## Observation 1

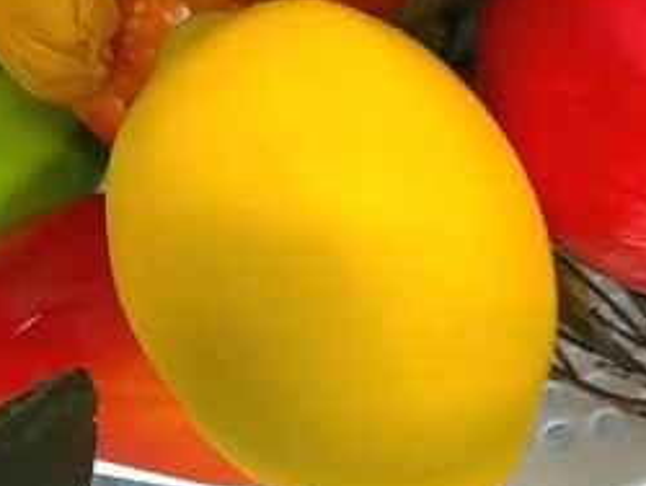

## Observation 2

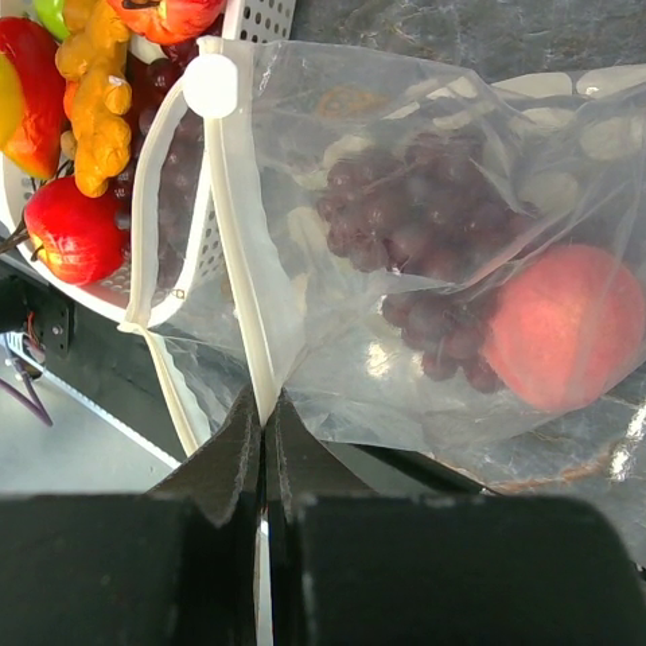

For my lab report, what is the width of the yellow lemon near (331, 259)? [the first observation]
That'd be about 74 mm.
